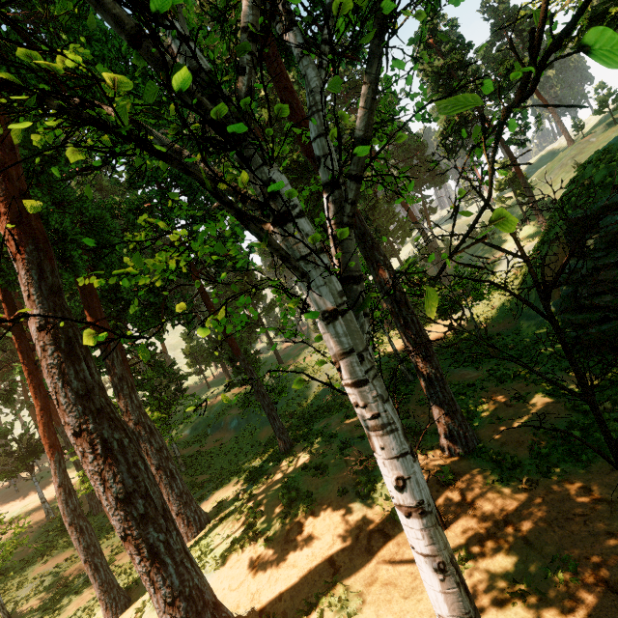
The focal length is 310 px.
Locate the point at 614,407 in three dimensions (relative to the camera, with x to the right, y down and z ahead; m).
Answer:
(9.71, 3.11, 9.81)

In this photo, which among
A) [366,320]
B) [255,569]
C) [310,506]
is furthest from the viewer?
[310,506]

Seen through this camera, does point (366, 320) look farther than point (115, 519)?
No

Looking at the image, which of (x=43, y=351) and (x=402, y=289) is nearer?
(x=43, y=351)

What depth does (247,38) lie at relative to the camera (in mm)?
3969

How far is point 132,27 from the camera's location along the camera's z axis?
3.26 meters

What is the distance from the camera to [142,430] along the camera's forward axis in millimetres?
13469

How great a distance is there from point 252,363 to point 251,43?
32.5 meters

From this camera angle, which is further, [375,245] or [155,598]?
[375,245]

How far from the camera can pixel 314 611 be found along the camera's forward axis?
7.48 meters

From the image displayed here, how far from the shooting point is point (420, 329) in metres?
10.6

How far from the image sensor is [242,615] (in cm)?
823

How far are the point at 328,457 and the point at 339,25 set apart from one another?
556 inches

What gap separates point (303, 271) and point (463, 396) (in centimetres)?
1269

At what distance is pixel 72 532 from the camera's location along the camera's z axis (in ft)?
36.5

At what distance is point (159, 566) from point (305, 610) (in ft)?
12.3

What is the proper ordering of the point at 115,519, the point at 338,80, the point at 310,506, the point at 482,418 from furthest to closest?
1. the point at 482,418
2. the point at 310,506
3. the point at 115,519
4. the point at 338,80

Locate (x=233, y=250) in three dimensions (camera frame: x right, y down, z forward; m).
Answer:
(-1.52, -1.17, 6.18)

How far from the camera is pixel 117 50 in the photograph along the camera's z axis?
39.1 ft

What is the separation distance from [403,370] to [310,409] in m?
10.6

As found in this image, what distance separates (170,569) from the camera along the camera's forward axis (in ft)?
22.6

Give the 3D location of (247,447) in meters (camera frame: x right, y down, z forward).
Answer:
(-5.68, 12.84, 28.62)

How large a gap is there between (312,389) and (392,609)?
77.4 ft
